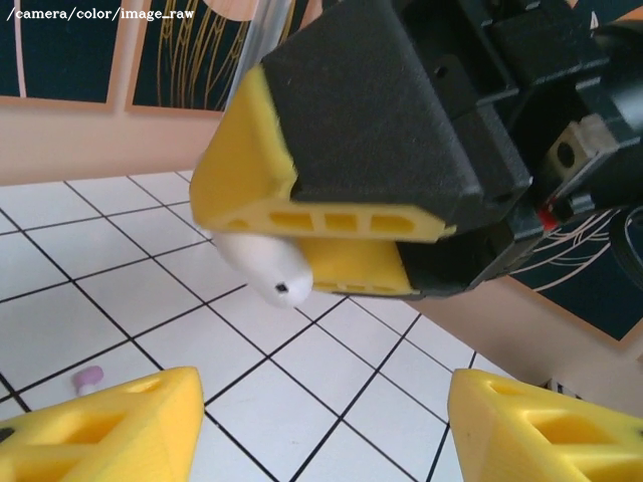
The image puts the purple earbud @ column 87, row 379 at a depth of 322 mm.
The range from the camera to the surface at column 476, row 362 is 593 mm.
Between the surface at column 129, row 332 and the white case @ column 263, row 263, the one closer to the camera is the white case @ column 263, row 263.
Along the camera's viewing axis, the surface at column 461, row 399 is 84 mm out.
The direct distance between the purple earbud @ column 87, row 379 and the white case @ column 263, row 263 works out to 292 mm.
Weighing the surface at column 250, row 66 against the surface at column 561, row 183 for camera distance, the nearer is the surface at column 561, row 183.
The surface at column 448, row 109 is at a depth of 87 mm.
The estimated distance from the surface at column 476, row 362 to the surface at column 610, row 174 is 555 mm.
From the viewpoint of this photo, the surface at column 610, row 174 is 100 mm away.
